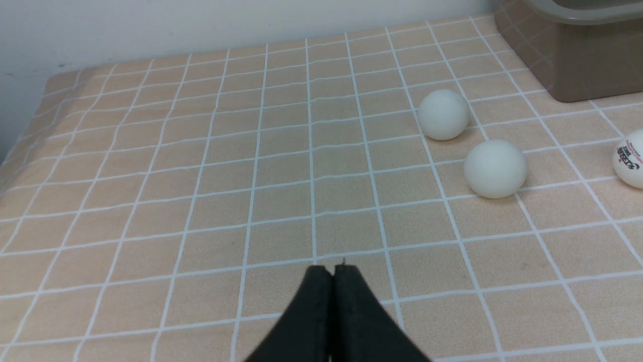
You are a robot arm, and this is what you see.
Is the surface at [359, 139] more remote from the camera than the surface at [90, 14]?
no
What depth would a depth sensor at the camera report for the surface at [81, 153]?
42.9 centimetres
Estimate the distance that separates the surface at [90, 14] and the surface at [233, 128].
26.5 centimetres
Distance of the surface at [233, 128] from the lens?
42.6 centimetres
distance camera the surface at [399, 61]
47.7 centimetres
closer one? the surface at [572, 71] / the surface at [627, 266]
the surface at [627, 266]
